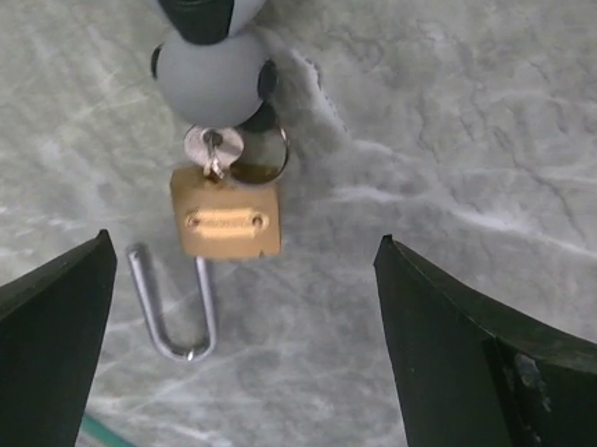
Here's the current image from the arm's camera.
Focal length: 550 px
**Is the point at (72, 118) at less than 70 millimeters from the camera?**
no

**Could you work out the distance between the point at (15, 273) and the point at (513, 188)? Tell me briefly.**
About 160 millimeters, straight-line.

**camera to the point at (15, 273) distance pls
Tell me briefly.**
Around 175 millimeters.

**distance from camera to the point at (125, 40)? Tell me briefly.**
Around 134 millimeters.

